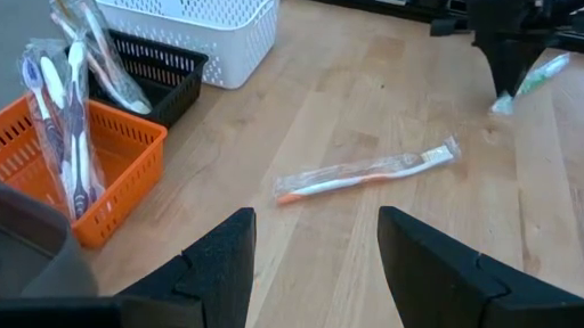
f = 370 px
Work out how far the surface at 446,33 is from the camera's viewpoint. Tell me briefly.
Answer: 45.5 cm from the camera.
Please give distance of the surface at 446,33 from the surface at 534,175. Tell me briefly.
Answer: Estimated: 19.8 cm.
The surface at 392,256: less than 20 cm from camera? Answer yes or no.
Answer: Yes
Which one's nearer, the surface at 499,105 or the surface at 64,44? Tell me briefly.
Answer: The surface at 64,44 is nearer the lens.
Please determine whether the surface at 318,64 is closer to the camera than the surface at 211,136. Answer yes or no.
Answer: No
